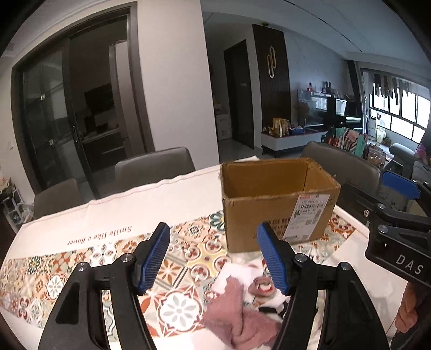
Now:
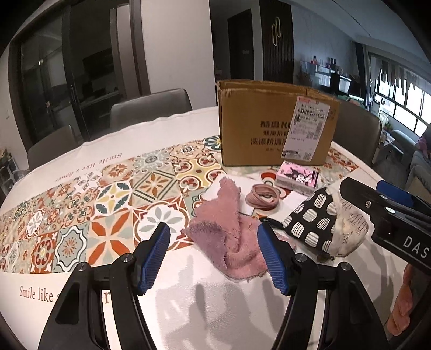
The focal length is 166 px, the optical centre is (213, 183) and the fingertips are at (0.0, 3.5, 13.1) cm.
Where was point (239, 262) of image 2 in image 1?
[242, 341]
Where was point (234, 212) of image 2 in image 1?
[238, 309]
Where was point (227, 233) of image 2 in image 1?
[233, 325]
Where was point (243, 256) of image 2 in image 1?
[244, 338]
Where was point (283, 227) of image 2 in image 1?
[277, 312]
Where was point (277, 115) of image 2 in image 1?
[278, 214]
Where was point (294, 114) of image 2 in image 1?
[294, 210]
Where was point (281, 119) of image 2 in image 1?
[281, 217]
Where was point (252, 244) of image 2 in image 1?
[251, 330]
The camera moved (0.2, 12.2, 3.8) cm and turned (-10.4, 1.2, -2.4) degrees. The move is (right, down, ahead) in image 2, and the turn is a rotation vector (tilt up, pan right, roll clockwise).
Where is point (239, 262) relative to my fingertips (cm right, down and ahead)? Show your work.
Same point in image 1: (242, 341)
Lens distortion: too large to triangulate
Depth by eye: about 16.3 cm
Right of the camera: about 2.8 cm
Down from the camera: about 8.5 cm
Offset = (right, down, depth) - fingertips = (2.8, 8.5, 16.3) - (0.0, 3.5, 13.1) = (2.8, 5.0, 3.2) cm
Would closing now pinch that exact spot? no
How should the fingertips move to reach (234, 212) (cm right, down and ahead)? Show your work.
Same point in image 1: (238, 309)
Lens distortion: too large to triangulate
Depth by eye: about 19.8 cm
Right of the camera = (x - centre x) * depth / focal length = (234 - 213) * 19.8 / 166 = 2.5 cm
Down from the camera = (y - centre y) * depth / focal length = (212 - 183) * 19.8 / 166 = 3.5 cm
Offset = (right, down, depth) - fingertips = (2.5, 3.5, 19.8) - (0.0, 3.5, 13.1) = (2.5, 0.0, 6.7) cm
Would closing now pinch that exact spot? no
